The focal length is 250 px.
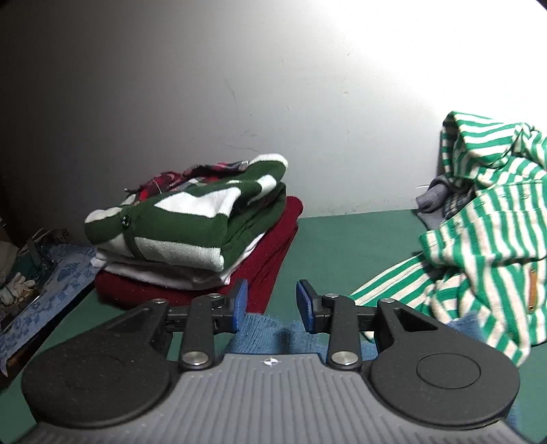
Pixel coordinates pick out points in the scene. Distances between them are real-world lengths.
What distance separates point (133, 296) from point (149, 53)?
397 millimetres

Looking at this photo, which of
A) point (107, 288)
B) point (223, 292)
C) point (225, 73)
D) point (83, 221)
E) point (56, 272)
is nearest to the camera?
point (223, 292)

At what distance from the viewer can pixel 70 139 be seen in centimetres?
50.0

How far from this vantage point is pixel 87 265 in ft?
1.601

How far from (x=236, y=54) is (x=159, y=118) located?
0.602ft

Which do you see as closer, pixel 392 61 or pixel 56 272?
pixel 392 61

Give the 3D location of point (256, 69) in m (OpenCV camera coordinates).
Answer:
(-0.022, -0.216, 0.315)

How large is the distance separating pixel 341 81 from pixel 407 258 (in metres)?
0.238

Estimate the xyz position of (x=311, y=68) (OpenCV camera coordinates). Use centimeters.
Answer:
(5.4, -20.4, 29.4)

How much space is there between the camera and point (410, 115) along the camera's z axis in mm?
282

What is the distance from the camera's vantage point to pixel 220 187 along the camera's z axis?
0.237 metres

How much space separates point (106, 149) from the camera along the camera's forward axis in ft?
1.562

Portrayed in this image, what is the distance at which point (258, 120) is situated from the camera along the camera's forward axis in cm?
35.5

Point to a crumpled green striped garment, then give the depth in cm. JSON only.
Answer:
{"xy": [478, 246], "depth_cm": 16.5}

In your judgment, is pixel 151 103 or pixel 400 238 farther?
pixel 151 103

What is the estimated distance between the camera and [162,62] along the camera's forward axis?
1.123 ft

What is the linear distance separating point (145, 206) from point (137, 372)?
219 mm

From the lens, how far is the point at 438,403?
3.2 cm
